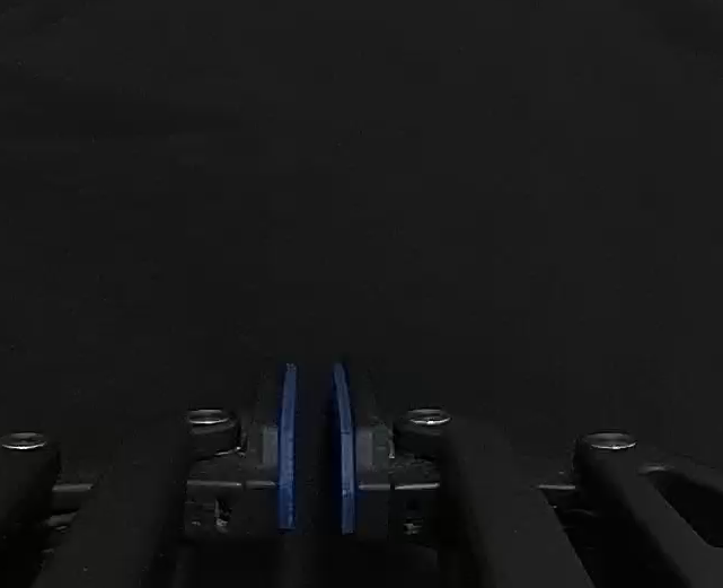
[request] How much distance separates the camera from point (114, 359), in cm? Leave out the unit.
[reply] 15.9
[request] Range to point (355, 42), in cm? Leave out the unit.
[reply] 20.1
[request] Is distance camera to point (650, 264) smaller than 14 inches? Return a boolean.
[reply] true
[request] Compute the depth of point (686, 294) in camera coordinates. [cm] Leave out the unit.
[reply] 18.9
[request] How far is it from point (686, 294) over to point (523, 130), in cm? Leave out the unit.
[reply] 5.6
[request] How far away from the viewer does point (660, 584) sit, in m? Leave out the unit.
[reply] 0.069
